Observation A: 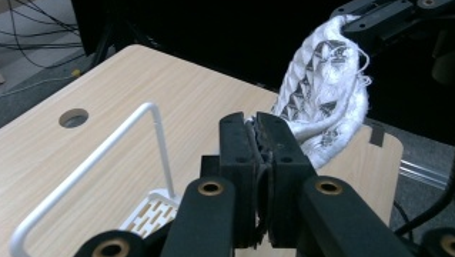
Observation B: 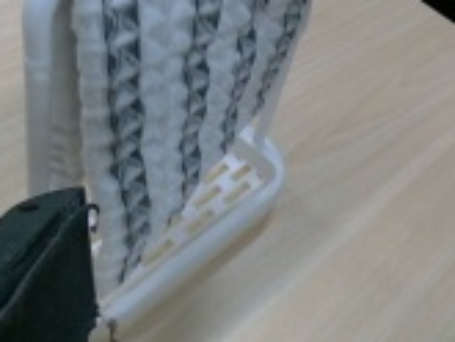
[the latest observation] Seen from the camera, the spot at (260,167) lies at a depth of 36 cm.
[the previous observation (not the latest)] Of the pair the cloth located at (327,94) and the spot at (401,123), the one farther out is the spot at (401,123).
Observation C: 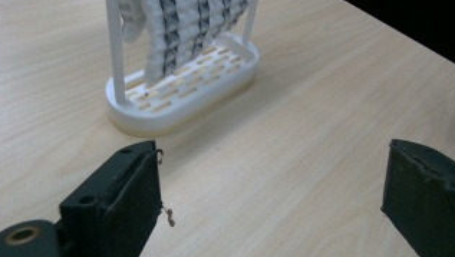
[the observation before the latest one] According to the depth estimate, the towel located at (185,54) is 19 cm from the camera.
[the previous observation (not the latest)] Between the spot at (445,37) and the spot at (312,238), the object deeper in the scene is the spot at (445,37).
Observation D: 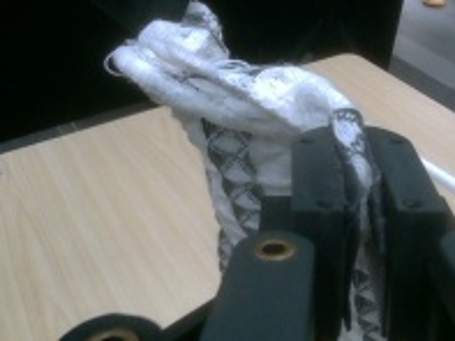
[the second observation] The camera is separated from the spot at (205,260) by 32 cm.
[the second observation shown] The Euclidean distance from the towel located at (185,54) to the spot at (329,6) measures 37 cm.
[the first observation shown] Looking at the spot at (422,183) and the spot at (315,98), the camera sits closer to the spot at (315,98).
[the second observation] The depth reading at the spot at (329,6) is 53 cm.
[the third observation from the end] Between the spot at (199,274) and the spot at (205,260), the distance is 1 cm.
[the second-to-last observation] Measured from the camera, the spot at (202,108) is 29 cm away.
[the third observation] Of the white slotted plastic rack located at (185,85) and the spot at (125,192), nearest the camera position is the spot at (125,192).
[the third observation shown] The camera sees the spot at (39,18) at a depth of 35 cm.
